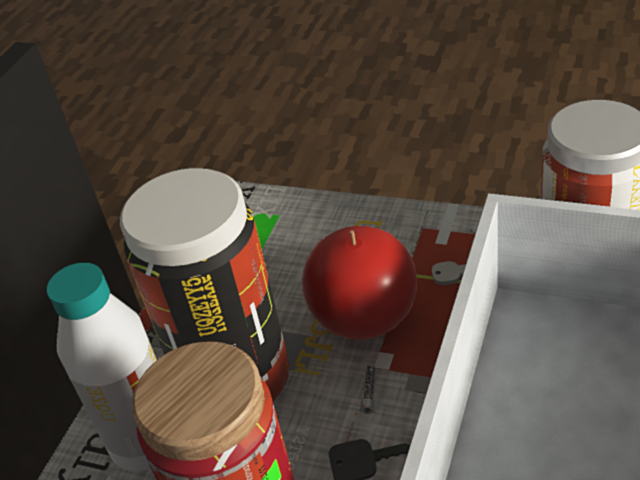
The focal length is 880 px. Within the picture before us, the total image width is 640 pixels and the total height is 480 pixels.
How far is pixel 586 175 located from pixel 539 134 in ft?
5.393

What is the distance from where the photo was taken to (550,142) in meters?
0.553

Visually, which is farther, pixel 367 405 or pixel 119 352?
pixel 367 405

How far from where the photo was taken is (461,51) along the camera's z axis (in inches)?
96.59

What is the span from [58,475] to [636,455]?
347 mm

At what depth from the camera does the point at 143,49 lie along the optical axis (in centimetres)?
270.8

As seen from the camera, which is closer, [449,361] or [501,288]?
[449,361]

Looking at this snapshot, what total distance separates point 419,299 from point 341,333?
7.4cm

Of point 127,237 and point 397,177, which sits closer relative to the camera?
point 127,237

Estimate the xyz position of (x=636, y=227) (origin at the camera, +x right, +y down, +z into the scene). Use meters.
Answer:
(0.193, -0.008, 0.538)

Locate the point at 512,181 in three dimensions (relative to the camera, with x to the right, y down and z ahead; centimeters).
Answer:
(44.0, -13.4, 201.5)

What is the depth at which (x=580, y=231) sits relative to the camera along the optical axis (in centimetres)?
55.4

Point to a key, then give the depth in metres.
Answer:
[360, 458], 0.525 metres

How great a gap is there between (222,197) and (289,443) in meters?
0.164

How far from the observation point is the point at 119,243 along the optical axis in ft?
6.695

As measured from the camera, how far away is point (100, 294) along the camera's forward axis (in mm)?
465

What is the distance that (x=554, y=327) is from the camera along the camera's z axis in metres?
0.579

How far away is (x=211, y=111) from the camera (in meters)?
2.400

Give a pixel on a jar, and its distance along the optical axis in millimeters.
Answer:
[208, 417], 403 millimeters
